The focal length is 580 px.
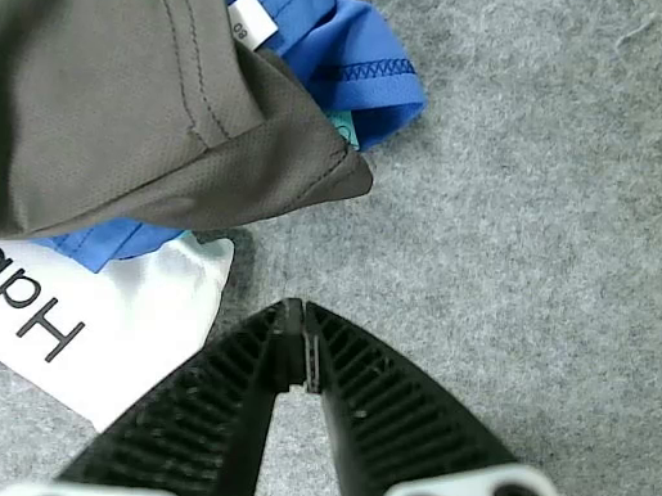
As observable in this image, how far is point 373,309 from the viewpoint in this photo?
264 millimetres

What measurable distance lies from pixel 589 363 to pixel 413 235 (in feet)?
0.321

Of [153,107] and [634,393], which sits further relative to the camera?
[634,393]

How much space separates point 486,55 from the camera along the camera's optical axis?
0.772 feet

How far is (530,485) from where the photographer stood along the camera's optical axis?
0.076 meters

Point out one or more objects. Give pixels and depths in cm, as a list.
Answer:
- grey shirt (85, 62): 16.1 cm
- white printed shirt (111, 338): 22.2 cm

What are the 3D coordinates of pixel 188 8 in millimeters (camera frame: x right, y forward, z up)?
(-38, 155, 65)

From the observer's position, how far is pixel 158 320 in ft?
0.754

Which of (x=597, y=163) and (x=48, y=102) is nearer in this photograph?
(x=48, y=102)

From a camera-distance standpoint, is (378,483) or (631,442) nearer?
(378,483)

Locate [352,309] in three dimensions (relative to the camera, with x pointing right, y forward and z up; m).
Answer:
(0.010, 0.265, -0.028)

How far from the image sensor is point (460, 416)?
0.306 feet

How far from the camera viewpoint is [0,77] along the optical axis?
0.159m

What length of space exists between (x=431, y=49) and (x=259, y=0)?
90mm

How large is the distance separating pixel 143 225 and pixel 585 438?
0.218m

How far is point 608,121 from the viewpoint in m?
0.240

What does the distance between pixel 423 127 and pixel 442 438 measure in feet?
0.576

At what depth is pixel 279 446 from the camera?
28.4cm
